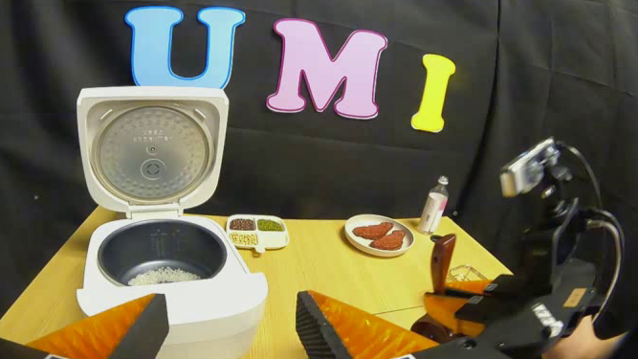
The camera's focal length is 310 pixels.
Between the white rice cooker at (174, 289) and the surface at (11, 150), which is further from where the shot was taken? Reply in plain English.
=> Looks like the surface at (11, 150).
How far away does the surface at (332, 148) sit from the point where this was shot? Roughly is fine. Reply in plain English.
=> The depth is 936 millimeters.
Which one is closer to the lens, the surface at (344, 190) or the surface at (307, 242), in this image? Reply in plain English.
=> Pretty sure it's the surface at (307, 242).
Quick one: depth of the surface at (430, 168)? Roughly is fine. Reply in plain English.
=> Roughly 1116 millimeters.
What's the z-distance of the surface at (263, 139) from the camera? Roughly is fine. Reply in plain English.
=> About 849 millimeters.
